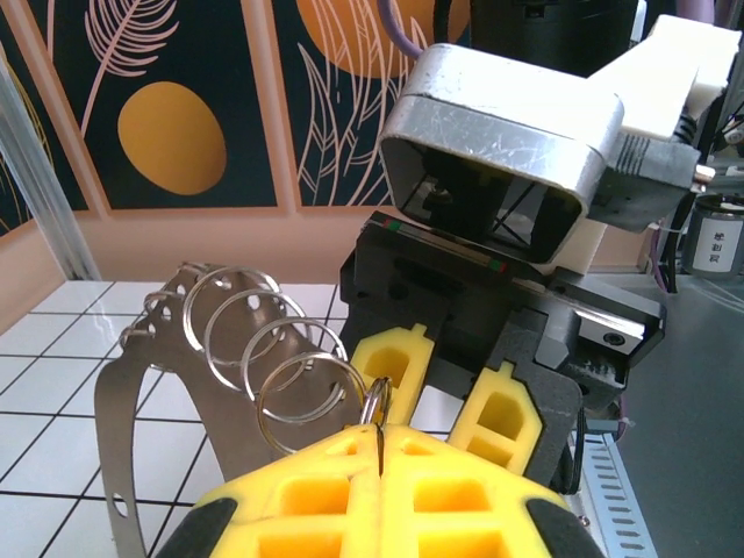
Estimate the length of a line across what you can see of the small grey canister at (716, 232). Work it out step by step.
Real size ≈ 11.9 cm
Edges: (710, 277), (722, 198)
Size in pixels = sqrt((722 - 710)^2 + (277 - 198)^2) = 80 px
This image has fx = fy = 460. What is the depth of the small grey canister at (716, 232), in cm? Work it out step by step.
Distance from the camera = focal length * real size / size in pixels = 460 * 11.9 / 80 = 68.4 cm
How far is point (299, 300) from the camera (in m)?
0.728
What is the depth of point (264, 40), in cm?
63.6
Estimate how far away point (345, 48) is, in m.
0.630
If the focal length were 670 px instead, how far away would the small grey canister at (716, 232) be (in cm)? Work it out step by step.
Distance from the camera = focal length * real size / size in pixels = 670 * 11.9 / 80 = 99.7 cm
